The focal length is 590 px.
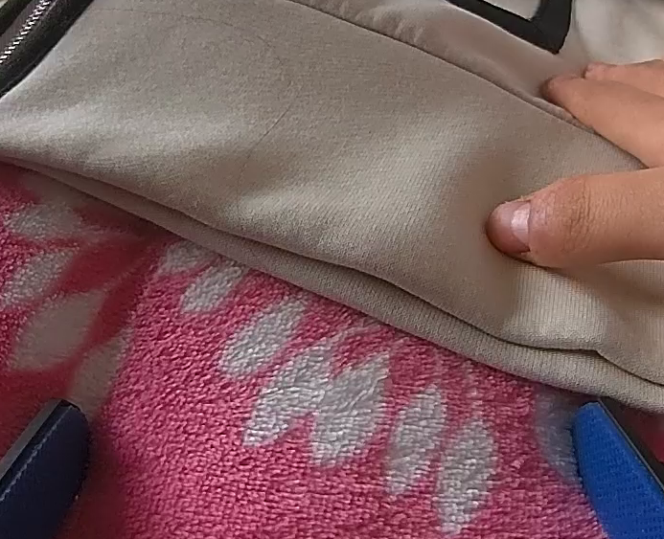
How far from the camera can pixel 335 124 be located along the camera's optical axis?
15.0 centimetres

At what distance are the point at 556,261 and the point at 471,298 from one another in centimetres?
2.1

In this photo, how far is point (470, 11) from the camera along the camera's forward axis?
205 mm

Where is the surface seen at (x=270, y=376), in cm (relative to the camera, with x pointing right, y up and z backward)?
(-1.2, -2.1, -11.7)

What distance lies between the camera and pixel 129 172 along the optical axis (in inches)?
5.03

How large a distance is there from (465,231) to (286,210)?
0.040 meters

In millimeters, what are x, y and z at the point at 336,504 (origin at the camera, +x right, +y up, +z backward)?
(1, -42, -101)

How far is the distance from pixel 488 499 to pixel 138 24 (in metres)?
0.162

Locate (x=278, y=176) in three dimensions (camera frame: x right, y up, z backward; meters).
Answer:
(-0.012, 0.021, -0.135)

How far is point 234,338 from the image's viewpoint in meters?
0.123

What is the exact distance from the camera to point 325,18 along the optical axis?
0.174 meters

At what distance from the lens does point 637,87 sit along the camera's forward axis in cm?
15.7

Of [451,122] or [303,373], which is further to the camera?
[451,122]

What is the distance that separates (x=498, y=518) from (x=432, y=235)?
61 mm

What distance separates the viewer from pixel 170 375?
117mm

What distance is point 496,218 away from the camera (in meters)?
0.134

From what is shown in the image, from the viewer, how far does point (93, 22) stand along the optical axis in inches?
6.60

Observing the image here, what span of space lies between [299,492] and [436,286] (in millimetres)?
50

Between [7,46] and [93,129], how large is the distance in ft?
0.225

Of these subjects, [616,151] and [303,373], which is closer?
[303,373]
